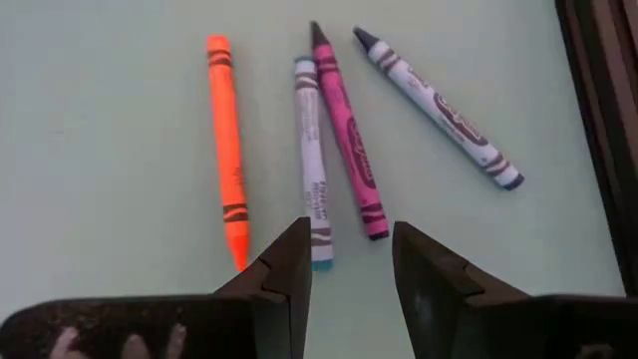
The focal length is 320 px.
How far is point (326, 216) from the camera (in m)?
0.12
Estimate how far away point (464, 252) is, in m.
0.13
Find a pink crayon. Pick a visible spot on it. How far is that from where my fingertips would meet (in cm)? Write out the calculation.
Where the fingertips would meet: pixel (354, 236), depth ≈ 10.9 cm
Pink crayon: pixel (331, 81), depth ≈ 12.9 cm
Ahead = object depth - fingertip depth = 12.9 - 10.9 = 2.0 cm
Right of the fingertips ≈ -0.7 cm
Down from the fingertips ≈ -5.9 cm
Total distance = √(ahead² + right² + down²) = √(2.0² + (-0.7)² + (-5.9)²) = 6.3 cm
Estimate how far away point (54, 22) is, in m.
0.13
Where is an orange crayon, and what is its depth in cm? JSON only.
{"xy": [217, 46], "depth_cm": 12.8}
